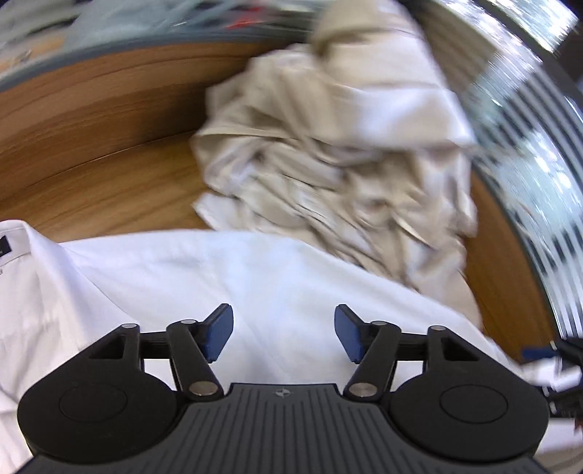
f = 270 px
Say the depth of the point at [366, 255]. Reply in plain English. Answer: Roughly 28.3 centimetres.
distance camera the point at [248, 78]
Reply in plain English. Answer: The depth is 24.8 centimetres.
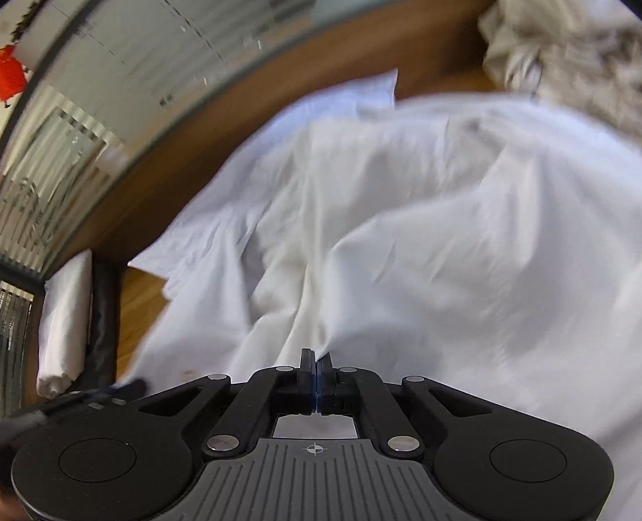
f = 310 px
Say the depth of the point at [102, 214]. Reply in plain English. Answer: Roughly 42.1 centimetres.
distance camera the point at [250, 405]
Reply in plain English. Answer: The depth is 6.9 centimetres.
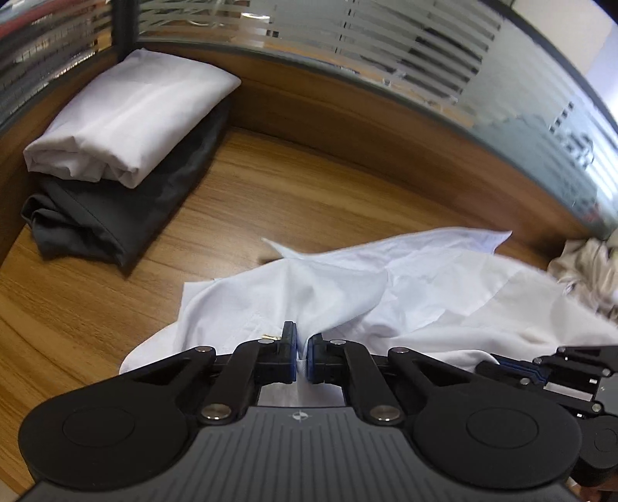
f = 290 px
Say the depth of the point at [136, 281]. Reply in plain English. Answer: Roughly 27.7 centimetres.
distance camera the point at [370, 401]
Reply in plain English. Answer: The depth is 6.3 centimetres.
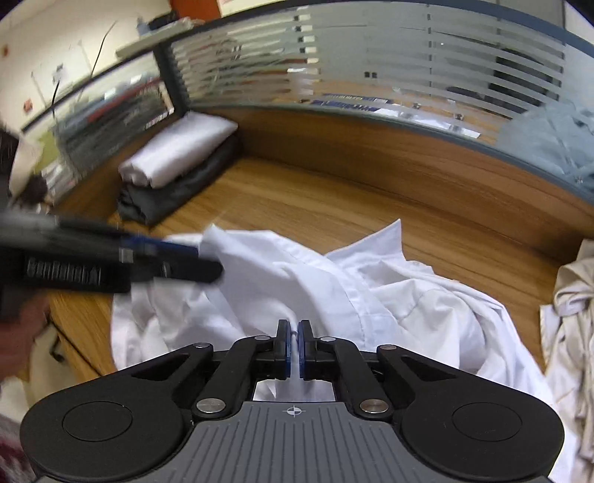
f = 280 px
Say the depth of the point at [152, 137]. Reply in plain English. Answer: Roughly 62.8 centimetres.
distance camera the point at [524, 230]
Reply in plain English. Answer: The depth is 34.7 centimetres.
